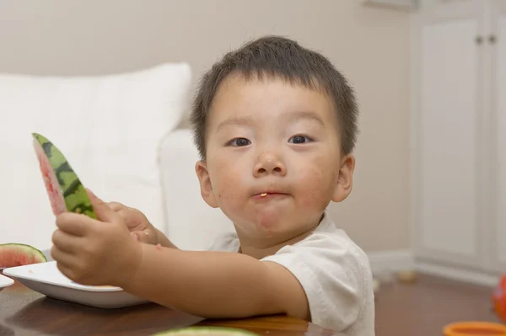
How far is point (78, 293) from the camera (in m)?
0.679
